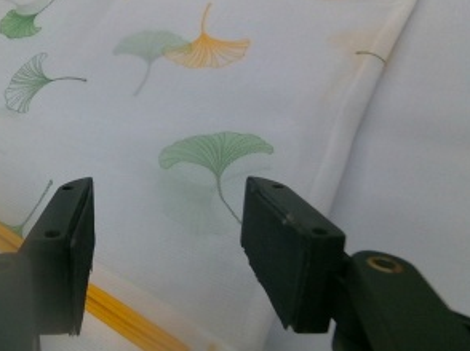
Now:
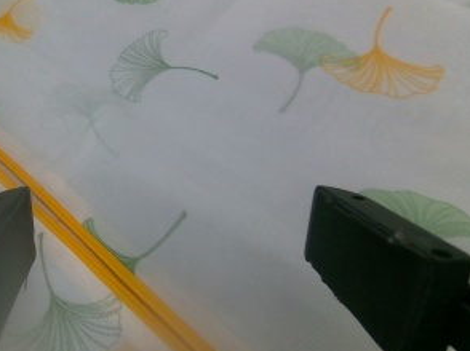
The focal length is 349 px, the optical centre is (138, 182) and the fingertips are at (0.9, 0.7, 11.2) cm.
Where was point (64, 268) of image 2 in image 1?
out of view
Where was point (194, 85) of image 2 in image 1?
[69, 90]
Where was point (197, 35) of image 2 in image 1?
[70, 52]
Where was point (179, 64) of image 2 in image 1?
[57, 76]
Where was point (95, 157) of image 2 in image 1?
out of view
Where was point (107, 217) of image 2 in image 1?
[1, 201]
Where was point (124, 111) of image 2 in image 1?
[15, 121]
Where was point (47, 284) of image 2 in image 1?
out of view
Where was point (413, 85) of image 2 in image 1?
[229, 56]
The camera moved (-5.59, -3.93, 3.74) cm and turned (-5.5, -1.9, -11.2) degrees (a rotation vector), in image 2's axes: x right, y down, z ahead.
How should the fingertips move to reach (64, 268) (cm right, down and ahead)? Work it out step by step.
Same point in image 1: out of view, so can't triangulate
Depth ≈ 15.9 cm
Right of the camera = (x − centre x) × depth / focal length = (64 − 138) × 15.9 / 349 = -3.4 cm
Down from the camera = (y − centre y) × depth / focal length = (268 − 182) × 15.9 / 349 = 3.9 cm
From the fingertips = (right, down, depth) − fingertips = (-3.4, 3.9, 15.9) − (0.9, 0.7, 11.2) = (-4.3, 3.2, 4.7) cm
If I closed now, would that point be between the fingertips? no
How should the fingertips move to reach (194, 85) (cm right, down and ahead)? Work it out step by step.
Same point in image 1: (69, 90)
Lens distortion: small
With the camera's turn undone = (69, 90) rotated by (5.5, 1.9, 11.2) degrees = (102, 43)
Shift in x = 102 − 194 = -92 px
Pixels from centre = 102 − 138 = -36 px
Depth = (focal length × move right − pixels from centre × move ahead) / shift = (349 × (-5.59) − (-36) × 3.74) / (-92) = (-1950.91 − (-134.64)) / (-92) = -1816.27 / (-92) = 19.7 cm
Right of the camera = (x − centre x) × depth / focal length = (194 − 138) × 19.7 / 349 = 3.2 cm
Down from the camera = (y − centre y) × depth / focal length = (85 − 182) × 19.7 / 349 = -5.5 cm
From the fingertips = (right, down, depth) − fingertips = (3.2, -5.5, 19.7) − (0.9, 0.7, 11.2) = (2.3, -6.2, 8.5) cm
If I closed now, would that point be between the fingertips? no
